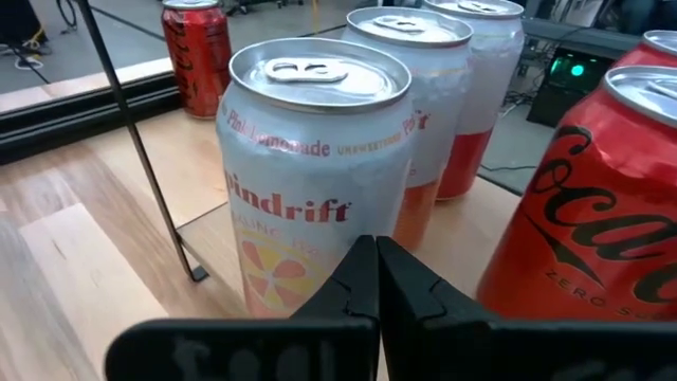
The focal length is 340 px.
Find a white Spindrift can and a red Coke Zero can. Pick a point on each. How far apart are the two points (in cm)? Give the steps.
White Spindrift can: at (307, 168), depth ≈ 9.0 cm
Red Coke Zero can: at (592, 233), depth ≈ 10.9 cm
Offset in the image plane ≈ 9.1 cm
Depth offset = 10.9 - 9.0 = 1.9 cm
Straight-line distance = √(offset in the image plane² + depth offset²) = √(9.1² + 1.9²) = 9.3 cm
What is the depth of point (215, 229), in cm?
21.6
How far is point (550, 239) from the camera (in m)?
0.123
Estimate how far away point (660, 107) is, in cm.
9.5
